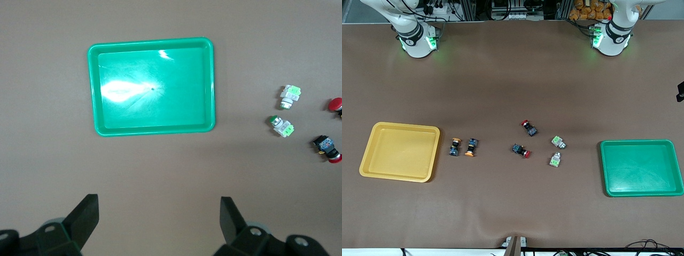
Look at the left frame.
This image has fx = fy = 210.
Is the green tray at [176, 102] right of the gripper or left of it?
That's right.
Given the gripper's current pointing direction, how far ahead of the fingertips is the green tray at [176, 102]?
436 millimeters in the pointing direction.
